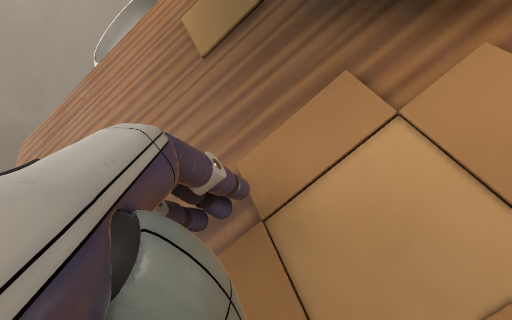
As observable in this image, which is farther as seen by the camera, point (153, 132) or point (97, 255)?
point (153, 132)

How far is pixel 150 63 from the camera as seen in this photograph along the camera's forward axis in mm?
462

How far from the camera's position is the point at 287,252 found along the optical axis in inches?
7.53

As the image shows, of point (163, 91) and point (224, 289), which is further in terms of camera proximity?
point (163, 91)

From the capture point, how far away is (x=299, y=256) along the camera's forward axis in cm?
18.6

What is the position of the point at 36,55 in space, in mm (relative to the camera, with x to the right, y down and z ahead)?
(-1108, -527, 1752)

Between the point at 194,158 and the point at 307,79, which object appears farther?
the point at 307,79

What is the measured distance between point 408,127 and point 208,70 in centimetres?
22.7

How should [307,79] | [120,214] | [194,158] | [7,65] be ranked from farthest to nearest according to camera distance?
[7,65], [307,79], [194,158], [120,214]

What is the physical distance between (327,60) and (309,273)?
154mm

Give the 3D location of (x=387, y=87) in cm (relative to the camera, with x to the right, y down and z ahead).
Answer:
(7.9, -4.4, 21.0)

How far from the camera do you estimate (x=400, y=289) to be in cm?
14.9

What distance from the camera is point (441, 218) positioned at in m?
0.153

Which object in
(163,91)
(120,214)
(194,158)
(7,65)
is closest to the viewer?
(120,214)

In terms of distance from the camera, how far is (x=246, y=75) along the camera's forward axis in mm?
309

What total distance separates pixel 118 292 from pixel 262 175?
157 mm

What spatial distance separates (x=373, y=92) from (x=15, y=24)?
6.462ft

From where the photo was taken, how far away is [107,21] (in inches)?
69.41

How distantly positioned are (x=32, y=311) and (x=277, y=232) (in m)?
0.158

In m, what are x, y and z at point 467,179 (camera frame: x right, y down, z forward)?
(0.094, 0.009, 0.155)

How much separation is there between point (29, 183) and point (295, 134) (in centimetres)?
17.7

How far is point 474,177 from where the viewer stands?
154 mm

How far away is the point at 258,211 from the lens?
0.705 feet
